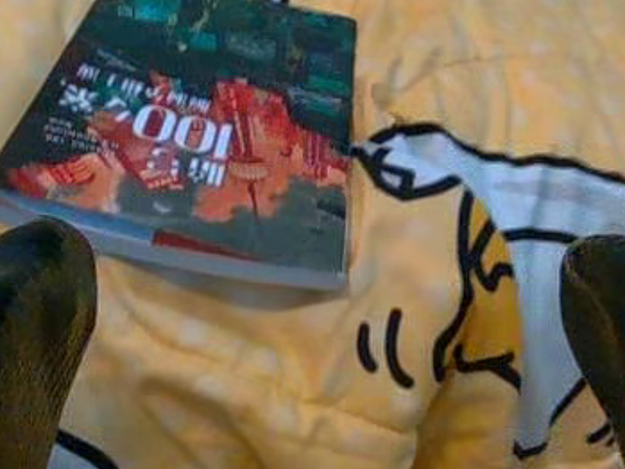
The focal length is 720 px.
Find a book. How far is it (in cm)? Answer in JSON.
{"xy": [187, 129], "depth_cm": 31.6}
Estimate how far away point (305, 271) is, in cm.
27.2
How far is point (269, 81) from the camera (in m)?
0.354
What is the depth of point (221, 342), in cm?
27.1
